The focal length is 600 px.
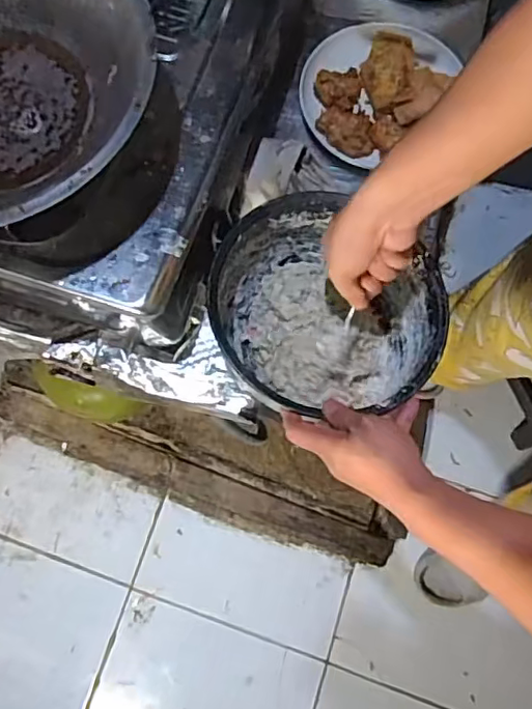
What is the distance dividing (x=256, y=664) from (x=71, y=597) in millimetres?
390

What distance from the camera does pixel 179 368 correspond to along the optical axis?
698 mm

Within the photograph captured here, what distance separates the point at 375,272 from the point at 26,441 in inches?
38.84

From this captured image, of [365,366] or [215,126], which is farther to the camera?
[365,366]

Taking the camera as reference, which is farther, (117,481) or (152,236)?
(117,481)

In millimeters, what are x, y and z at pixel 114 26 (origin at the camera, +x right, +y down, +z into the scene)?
(-134, -291, 510)

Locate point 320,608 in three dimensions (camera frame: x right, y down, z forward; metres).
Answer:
(0.109, 0.505, 1.228)

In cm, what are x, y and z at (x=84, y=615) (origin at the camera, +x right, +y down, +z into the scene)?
(-36.1, 51.6, 121.0)

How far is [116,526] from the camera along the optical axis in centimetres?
123.8

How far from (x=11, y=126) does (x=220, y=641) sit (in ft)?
3.37

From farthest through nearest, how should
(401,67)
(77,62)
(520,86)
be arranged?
(401,67) → (77,62) → (520,86)

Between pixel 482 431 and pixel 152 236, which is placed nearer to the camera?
pixel 152 236

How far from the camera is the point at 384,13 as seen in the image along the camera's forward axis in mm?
853

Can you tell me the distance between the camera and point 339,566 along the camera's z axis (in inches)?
49.28

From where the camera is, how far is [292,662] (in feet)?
3.94

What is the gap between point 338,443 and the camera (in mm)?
515

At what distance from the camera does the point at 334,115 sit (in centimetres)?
76.4

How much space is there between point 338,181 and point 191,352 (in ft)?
0.96

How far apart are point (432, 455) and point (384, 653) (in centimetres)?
39.9

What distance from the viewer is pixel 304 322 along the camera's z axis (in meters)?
0.65

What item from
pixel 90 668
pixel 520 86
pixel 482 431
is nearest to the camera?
pixel 520 86

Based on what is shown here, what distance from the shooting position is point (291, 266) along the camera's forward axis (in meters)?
0.70

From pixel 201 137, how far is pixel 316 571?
944 millimetres
